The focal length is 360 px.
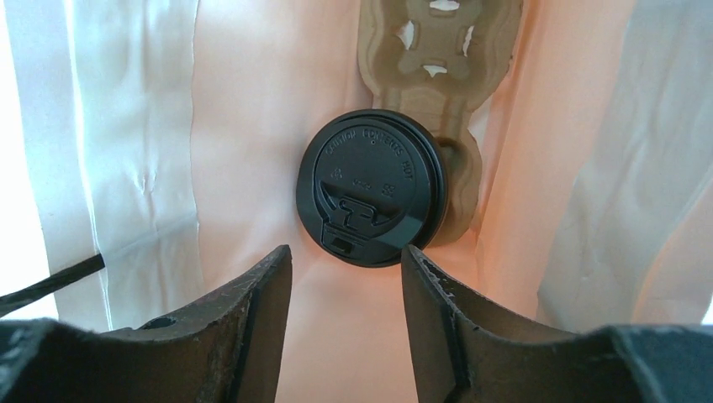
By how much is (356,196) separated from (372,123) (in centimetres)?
4.2

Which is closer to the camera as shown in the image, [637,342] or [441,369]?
[637,342]

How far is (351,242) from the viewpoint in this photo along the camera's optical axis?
0.213m

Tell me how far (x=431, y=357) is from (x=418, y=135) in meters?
0.126

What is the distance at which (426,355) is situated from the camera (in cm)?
10.1

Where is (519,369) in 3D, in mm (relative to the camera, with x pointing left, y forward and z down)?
(-22, 48, 22)

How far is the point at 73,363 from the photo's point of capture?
36 mm

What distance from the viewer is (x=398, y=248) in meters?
0.202

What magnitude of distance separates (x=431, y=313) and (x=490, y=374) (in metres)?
0.039

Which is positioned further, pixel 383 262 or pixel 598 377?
pixel 383 262

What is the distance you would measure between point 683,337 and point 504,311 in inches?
2.12

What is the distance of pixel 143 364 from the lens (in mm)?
45

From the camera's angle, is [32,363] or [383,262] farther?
[383,262]

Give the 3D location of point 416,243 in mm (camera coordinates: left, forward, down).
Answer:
(-33, 200, 22)

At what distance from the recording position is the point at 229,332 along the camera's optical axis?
73mm

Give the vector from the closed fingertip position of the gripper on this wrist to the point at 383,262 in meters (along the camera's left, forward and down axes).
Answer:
(-0.019, 0.059, 0.013)

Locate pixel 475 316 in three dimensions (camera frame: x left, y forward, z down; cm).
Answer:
(-2.6, 8.0, 2.5)

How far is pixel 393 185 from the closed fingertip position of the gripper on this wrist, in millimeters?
64

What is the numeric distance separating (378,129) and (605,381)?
175 millimetres

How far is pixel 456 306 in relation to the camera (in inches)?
3.39

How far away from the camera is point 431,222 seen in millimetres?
196

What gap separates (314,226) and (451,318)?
149mm

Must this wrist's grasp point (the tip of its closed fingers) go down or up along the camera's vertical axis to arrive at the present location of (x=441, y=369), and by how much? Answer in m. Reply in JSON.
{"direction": "down", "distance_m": 0.018}

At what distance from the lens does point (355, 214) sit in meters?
0.211

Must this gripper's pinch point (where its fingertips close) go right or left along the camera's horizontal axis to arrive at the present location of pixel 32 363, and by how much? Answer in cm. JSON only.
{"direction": "left", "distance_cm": 2.5}

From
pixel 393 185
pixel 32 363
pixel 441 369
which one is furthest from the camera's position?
pixel 393 185

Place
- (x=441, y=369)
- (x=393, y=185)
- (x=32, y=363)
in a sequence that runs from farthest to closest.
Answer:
(x=393, y=185)
(x=441, y=369)
(x=32, y=363)
